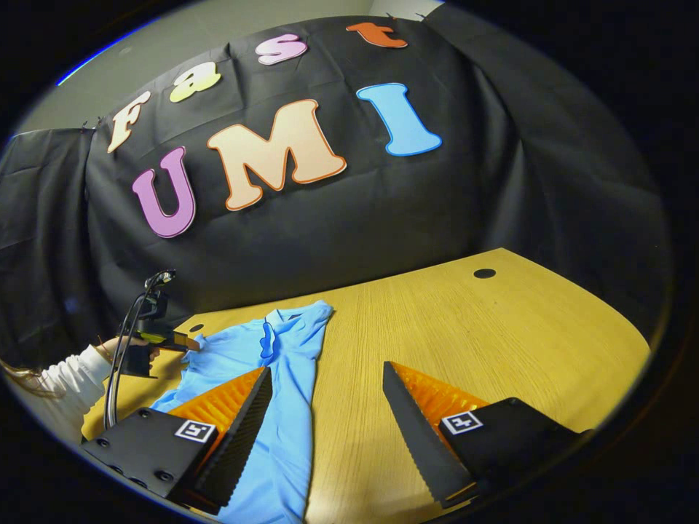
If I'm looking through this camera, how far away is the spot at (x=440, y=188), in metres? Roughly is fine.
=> 0.58 metres.
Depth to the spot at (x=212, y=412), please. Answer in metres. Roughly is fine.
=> 0.07 metres.
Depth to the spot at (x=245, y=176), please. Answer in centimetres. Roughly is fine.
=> 56 centimetres.
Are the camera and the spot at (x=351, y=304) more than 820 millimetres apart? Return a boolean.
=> False
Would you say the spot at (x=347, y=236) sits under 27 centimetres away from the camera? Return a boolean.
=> False
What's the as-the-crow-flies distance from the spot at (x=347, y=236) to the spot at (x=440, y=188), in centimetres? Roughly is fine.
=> 30 centimetres.
